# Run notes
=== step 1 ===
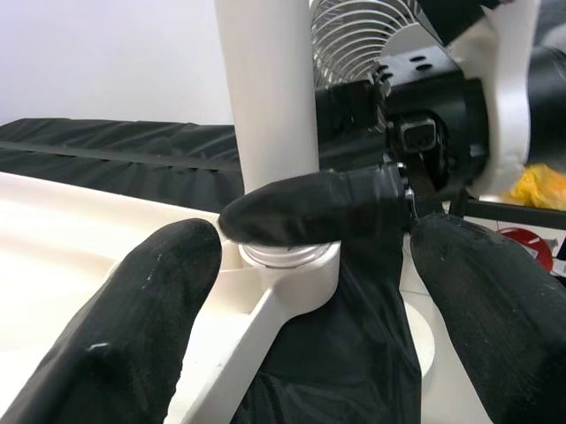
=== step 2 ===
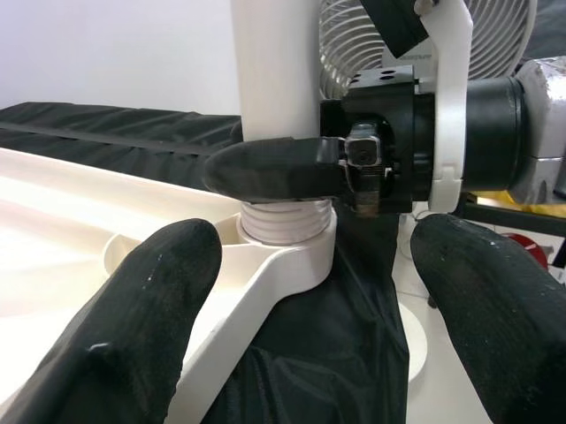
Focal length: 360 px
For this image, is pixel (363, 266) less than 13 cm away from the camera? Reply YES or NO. NO.
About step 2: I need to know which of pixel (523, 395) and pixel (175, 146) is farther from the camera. Pixel (175, 146).
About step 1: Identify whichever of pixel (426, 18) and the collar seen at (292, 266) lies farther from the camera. The collar seen at (292, 266).
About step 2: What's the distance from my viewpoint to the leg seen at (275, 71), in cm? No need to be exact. 14 cm.
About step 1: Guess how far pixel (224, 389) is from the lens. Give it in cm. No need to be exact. 14 cm.
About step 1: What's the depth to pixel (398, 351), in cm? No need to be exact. 17 cm.
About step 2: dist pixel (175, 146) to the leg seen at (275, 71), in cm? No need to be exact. 24 cm.
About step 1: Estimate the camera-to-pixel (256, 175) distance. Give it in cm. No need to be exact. 16 cm.
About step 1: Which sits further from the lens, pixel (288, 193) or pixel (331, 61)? Pixel (331, 61).
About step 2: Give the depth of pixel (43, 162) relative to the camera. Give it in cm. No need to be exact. 27 cm.
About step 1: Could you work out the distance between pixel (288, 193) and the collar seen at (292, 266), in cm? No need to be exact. 6 cm.
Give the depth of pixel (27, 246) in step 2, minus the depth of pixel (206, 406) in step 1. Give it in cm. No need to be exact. 9 cm.
